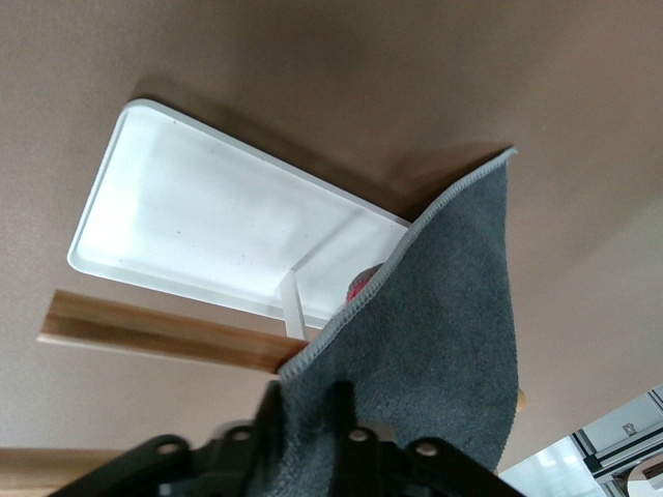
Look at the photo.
The Euclidean distance from the narrow white tray located at column 206, row 227 to point column 597, row 403 measures 26.2 inches.
Along the camera's viewing axis, point column 364, row 374 is 6.2 inches out.
Of the cloth located at column 435, row 331 and point column 420, row 449, the lower depth value goes to point column 420, row 449.
Along the camera's viewing axis, the wooden strip located at column 156, row 331 is 4.7 inches out.
